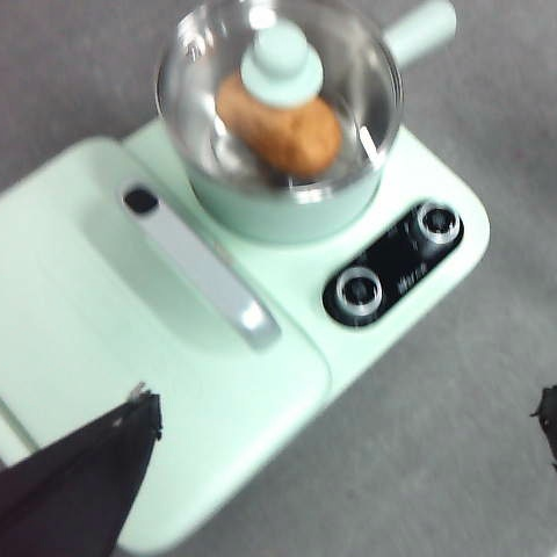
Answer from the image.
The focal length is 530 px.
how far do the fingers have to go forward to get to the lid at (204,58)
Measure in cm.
About 26.8 centimetres.
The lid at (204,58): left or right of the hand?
Left.
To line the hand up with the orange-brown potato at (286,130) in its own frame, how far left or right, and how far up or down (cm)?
Left by 4.3 centimetres, then up by 4.2 centimetres.
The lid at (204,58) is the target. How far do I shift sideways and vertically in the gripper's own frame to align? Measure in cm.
Left by 9.7 centimetres, then up by 8.5 centimetres.
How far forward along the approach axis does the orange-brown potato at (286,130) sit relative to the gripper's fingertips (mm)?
About 244 millimetres.
